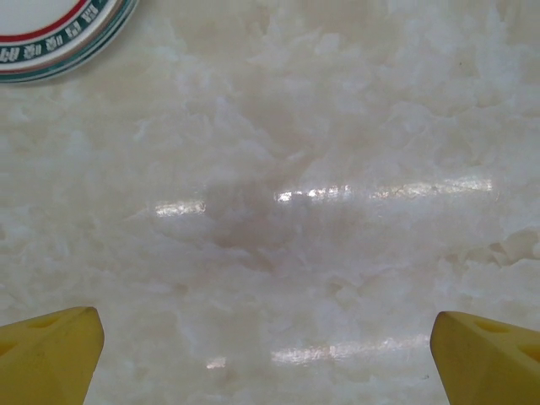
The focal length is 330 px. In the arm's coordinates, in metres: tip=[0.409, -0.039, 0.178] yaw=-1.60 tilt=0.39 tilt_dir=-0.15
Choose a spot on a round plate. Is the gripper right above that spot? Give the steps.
Round plate: pixel (51, 34)
Where the gripper would land: (255, 236)
Error right in the picture ~ -0.137 m
Error up in the picture ~ 0.137 m
Picture right, in the arm's axes = (cos(yaw), sin(yaw)) = (cos(-1.60), sin(-1.60)) = (-0.029, -1.000)
Picture up, in the arm's axes = (-sin(yaw), cos(yaw)) = (1.000, -0.029)
Move = error right * picture right + error up * picture up = -0.137 * (-0.029, -1.000) + 0.137 * (1.000, -0.029) = (0.141, 0.133) m
Target = tip + move = (0.409, -0.039) + (0.141, 0.133) = (0.550, 0.094) m
Distance to move = sqrt(0.141**2 + 0.133**2) = 0.194 m
Lined up (within 0.02 m)? 0.194 >= 0.02, so no
